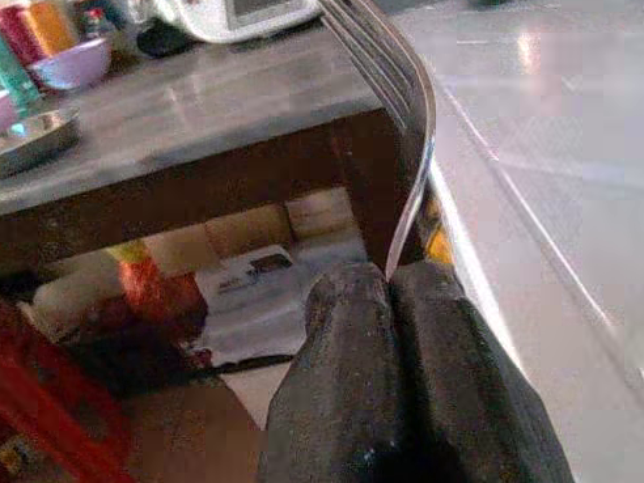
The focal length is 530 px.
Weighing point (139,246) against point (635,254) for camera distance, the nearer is point (635,254).
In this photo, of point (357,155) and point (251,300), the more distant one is point (251,300).
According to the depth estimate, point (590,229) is 7.9 in from the camera.
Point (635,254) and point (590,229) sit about 0.9 in from each other.
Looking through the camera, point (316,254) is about 41.5 in away.
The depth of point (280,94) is 20.6 in.
